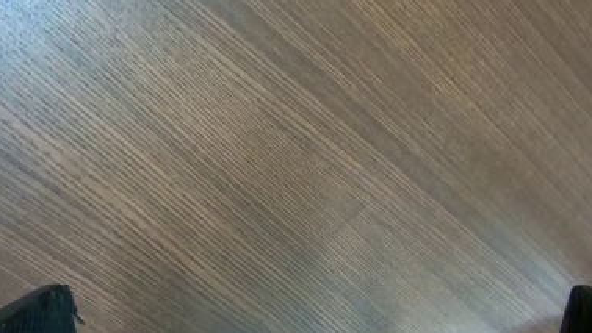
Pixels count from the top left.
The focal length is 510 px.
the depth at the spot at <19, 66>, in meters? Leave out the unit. 0.255
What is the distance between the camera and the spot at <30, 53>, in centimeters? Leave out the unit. 25.6
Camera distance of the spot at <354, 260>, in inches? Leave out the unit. 12.7
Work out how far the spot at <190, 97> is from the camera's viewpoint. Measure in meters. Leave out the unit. 0.281
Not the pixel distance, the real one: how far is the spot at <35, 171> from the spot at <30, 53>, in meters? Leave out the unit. 0.059
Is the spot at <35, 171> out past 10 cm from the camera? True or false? true
